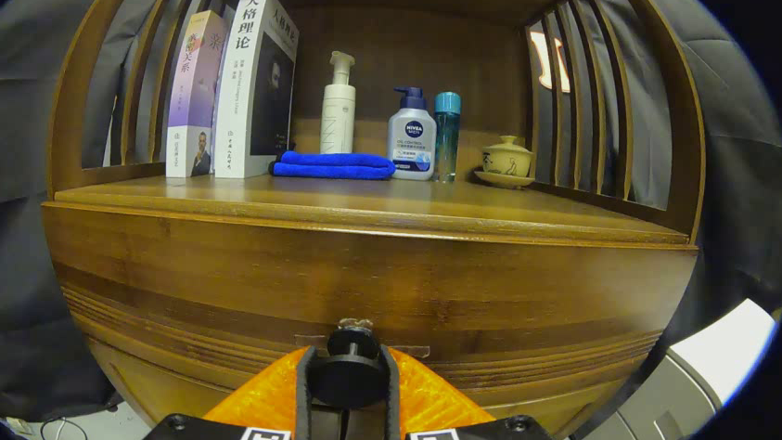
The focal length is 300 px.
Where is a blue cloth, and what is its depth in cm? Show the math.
Position in the image: (346, 166)
Edges: (274, 164), (394, 167)
Size in pixels = √((394 - 274)² + (167 - 164)²) = 120 px
Real size ≈ 13.4 cm
Depth = focal length × real size / size in pixels = 300 × 13.4 / 120 = 33.5 cm
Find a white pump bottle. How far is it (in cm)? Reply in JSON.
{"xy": [338, 110], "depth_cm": 36.3}
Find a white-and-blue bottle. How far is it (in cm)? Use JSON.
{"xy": [412, 124], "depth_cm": 35.3}
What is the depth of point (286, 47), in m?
0.338
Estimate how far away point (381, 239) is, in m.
0.144
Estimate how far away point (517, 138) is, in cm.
45.8
